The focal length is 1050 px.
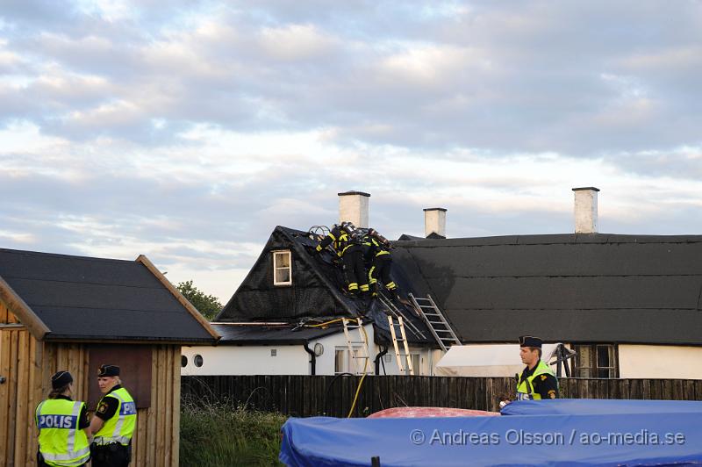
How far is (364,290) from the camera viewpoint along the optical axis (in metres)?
29.2

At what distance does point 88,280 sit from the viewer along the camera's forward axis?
16.1m

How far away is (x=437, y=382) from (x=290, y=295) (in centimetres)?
751

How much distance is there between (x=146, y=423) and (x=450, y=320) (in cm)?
1715

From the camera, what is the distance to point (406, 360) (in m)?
27.6

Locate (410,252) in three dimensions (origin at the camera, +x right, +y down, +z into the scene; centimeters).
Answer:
(198, 63, 3500)

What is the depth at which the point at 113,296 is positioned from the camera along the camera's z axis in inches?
635

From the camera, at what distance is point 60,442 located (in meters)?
11.1

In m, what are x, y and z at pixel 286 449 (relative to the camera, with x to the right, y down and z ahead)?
(-0.58, 1.93, 9.34)

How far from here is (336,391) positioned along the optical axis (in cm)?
2358

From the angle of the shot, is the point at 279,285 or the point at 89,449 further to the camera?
the point at 279,285

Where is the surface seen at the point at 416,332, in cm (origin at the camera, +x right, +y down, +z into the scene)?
(185, 280, 2961)

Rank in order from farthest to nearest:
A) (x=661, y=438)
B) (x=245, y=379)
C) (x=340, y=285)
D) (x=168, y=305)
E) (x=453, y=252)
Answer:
(x=453, y=252) → (x=340, y=285) → (x=245, y=379) → (x=168, y=305) → (x=661, y=438)

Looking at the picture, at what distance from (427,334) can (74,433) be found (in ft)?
65.0

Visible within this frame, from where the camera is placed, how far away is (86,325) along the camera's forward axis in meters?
14.9

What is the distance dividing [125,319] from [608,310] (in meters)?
18.3

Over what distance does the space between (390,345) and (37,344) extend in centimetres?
1523

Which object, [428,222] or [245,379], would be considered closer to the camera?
[245,379]

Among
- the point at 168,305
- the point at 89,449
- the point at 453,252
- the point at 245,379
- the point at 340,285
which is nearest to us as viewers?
the point at 89,449

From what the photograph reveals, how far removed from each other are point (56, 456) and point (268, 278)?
62.3 feet

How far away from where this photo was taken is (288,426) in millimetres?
9367

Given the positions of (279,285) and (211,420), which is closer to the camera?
(211,420)

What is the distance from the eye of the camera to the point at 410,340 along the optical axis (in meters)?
28.7
